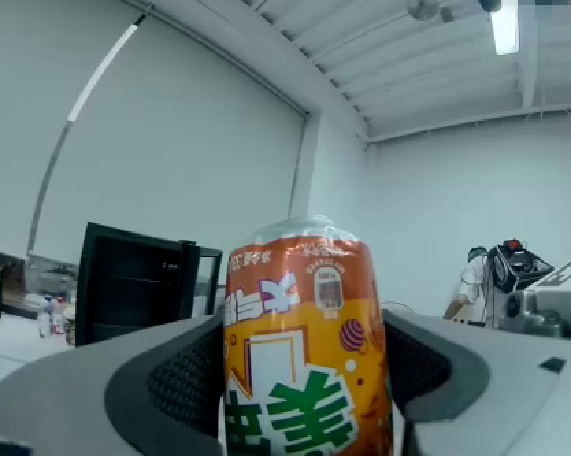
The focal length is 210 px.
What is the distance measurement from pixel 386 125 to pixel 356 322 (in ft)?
9.27

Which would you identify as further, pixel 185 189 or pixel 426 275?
pixel 426 275

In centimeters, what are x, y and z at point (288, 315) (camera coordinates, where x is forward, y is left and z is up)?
(7.8, -0.1, -3.4)

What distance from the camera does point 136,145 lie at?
3.384 feet

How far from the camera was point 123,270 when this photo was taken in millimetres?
668

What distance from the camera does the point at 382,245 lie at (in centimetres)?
215.8

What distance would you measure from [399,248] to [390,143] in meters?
1.33

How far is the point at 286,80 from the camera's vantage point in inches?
62.87

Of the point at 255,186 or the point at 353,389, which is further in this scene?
the point at 255,186

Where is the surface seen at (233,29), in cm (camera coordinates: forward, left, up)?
(113.9, 41.3, 147.2)

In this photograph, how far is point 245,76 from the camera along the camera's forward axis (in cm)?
150.4

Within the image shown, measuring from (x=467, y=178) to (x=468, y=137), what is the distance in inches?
19.90

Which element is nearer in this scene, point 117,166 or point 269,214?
point 117,166

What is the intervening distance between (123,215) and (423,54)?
2.58m

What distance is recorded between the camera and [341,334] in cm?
7.6

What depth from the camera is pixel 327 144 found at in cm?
194.3

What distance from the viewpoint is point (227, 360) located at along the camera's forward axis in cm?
8.7

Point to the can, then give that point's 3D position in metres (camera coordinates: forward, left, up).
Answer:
(307, 392), at (0.068, -0.008, -0.063)
